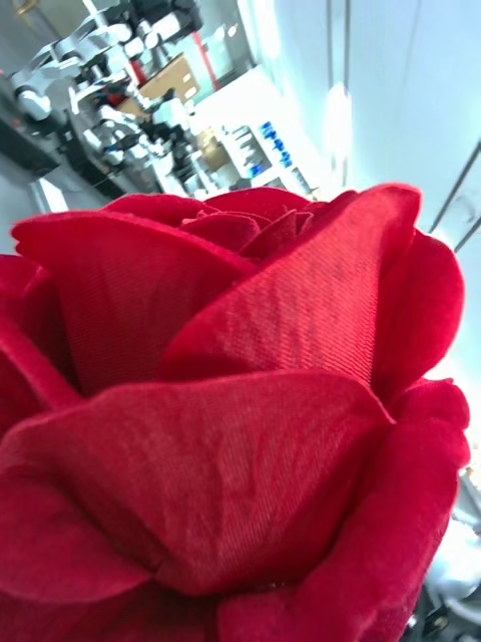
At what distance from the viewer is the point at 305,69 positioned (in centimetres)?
499.4

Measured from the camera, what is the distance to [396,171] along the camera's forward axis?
413.4cm

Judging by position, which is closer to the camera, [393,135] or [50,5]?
[393,135]

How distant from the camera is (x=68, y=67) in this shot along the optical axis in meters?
2.23

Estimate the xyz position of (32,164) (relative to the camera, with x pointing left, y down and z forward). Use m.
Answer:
(1.298, -0.993, 2.456)

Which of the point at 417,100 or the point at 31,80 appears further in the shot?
the point at 417,100

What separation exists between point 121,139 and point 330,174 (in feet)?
10.51

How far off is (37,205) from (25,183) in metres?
0.15

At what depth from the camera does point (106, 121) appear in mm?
3433

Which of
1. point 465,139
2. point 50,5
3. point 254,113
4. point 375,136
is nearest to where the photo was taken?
point 465,139

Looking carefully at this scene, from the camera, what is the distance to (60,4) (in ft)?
16.44

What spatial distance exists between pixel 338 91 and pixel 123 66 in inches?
120.47

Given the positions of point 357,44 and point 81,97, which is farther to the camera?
point 81,97

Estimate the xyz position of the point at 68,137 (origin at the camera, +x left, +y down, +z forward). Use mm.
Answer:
(1425, -1541, 3272)

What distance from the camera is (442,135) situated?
10.469 ft

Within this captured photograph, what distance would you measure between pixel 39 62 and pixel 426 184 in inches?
130.57

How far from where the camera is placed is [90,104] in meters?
4.49

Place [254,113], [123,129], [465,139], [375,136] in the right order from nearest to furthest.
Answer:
[465,139], [123,129], [375,136], [254,113]

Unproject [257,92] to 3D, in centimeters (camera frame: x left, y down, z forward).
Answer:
(-30.4, -372.2, 634.8)

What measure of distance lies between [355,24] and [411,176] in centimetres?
147.4

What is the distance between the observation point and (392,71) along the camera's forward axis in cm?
339.6

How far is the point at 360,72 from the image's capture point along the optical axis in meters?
3.87

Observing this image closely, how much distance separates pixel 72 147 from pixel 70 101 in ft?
4.22
